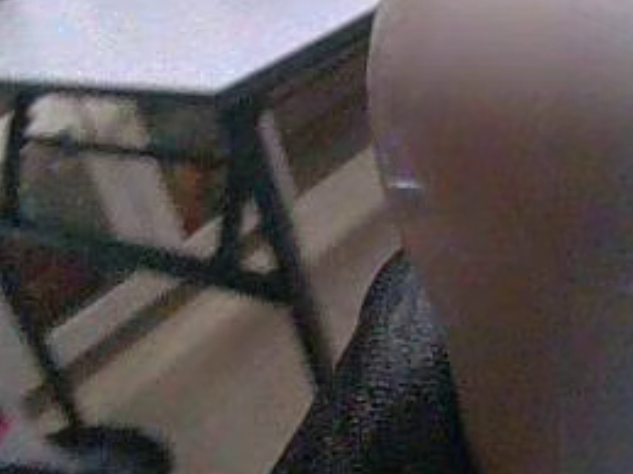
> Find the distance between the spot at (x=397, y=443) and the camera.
approx. 62 mm
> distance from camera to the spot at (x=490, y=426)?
approx. 59 mm
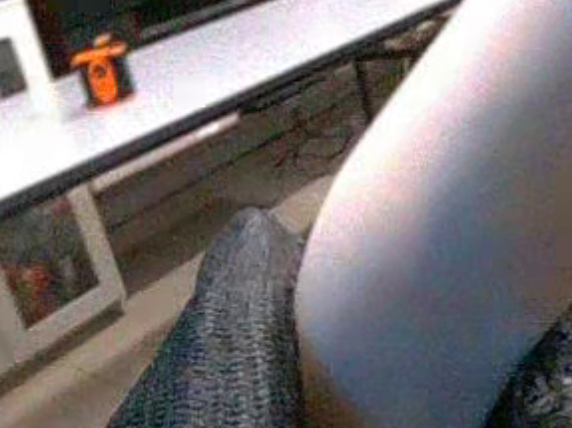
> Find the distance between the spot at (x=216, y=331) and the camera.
approx. 68 mm
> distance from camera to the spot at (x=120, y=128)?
approx. 1009 mm
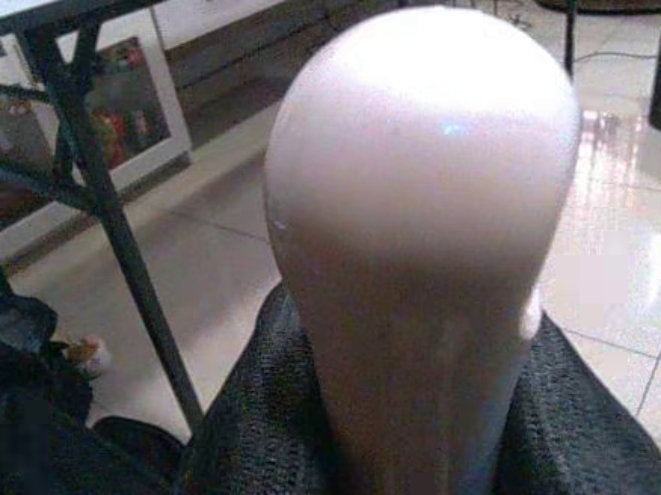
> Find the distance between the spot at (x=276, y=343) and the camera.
approx. 71 mm
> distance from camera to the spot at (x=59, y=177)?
approx. 719 mm
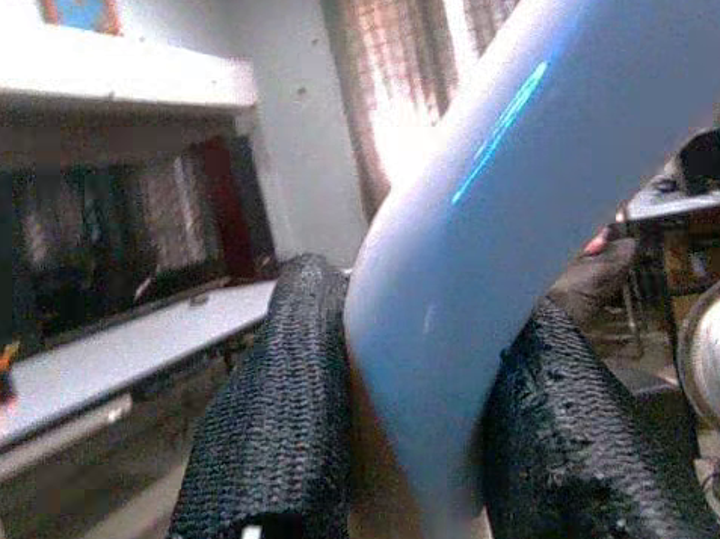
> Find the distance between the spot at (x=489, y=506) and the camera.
approx. 72 mm
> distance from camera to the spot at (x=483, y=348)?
approx. 72 mm
